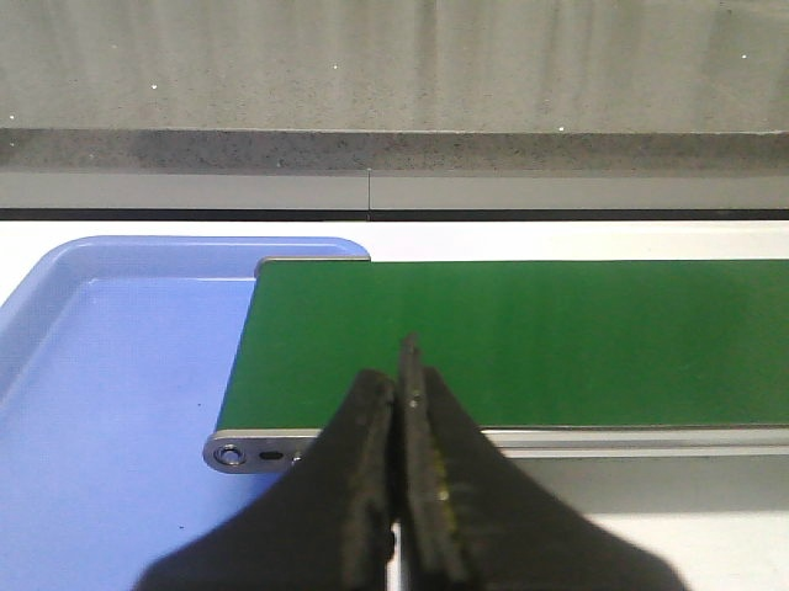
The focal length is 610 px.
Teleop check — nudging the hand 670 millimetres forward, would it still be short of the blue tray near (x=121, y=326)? No.
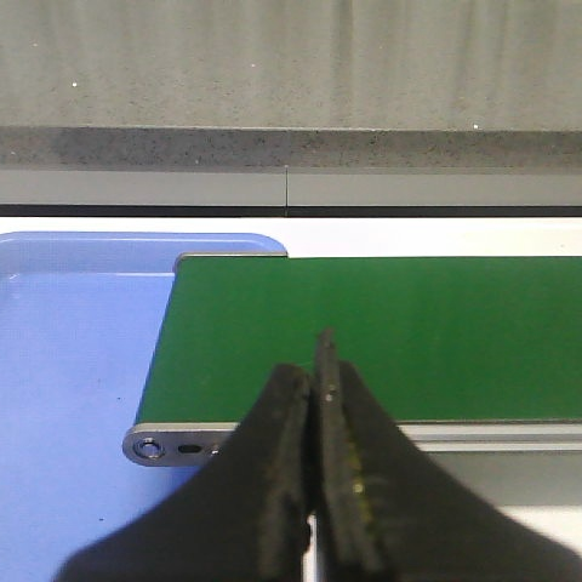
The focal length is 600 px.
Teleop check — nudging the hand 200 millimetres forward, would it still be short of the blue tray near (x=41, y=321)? Yes.
